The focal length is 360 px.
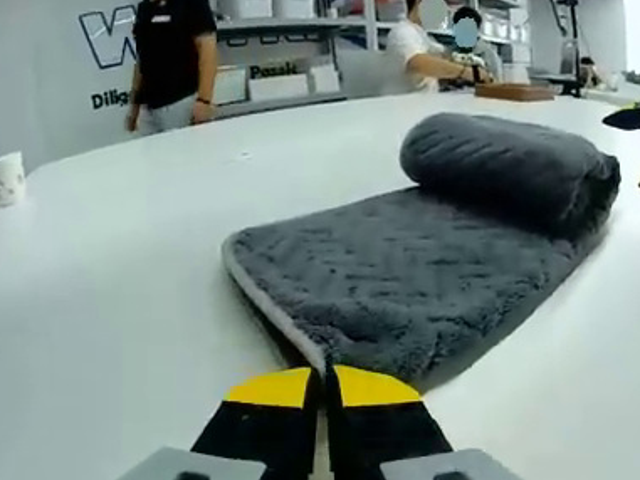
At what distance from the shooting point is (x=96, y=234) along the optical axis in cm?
30.4

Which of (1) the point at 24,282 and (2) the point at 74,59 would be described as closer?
(1) the point at 24,282

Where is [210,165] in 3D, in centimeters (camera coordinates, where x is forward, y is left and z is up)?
(50.8, 16.4, 11.0)

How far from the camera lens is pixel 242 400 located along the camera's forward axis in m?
0.092

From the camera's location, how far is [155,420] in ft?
0.402

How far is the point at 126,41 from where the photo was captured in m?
2.033

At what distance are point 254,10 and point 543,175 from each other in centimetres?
226.0

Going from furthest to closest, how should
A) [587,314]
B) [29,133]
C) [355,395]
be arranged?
[29,133], [587,314], [355,395]

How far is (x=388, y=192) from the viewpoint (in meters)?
0.312

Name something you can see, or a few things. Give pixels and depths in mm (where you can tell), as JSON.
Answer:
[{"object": "white table", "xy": [76, 313], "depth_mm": 189}, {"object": "wooden box", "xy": [513, 91], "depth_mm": 1181}, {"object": "white cup", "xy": [5, 178]}, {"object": "thick roll", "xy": [513, 161], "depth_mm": 228}, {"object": "person", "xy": [173, 27]}, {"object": "grey fluffy towel", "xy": [395, 271], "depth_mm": 179}]

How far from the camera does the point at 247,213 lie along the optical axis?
31.8 centimetres

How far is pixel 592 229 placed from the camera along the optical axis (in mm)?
209

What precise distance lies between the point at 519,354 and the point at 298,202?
0.787 feet

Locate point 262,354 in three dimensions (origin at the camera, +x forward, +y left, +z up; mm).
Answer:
(158, 26, -54)

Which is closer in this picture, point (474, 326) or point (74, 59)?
point (474, 326)

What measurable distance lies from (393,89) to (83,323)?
6.004ft

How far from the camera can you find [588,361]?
123 mm

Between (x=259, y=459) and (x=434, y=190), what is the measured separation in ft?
0.905
